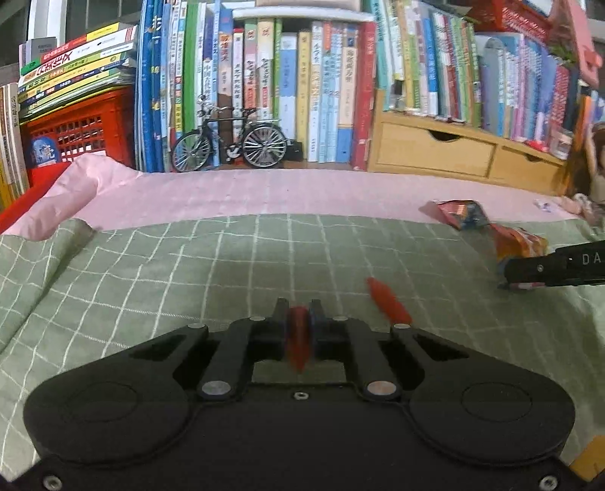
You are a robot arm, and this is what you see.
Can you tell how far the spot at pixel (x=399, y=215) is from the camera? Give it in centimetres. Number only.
30.3
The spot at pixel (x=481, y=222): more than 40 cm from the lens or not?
no
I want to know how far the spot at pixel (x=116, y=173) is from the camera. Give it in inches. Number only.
13.5
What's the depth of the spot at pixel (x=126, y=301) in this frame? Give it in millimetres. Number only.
174
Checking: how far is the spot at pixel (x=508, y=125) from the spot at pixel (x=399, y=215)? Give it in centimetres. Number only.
36.1
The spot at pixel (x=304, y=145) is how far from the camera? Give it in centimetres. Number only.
44.9
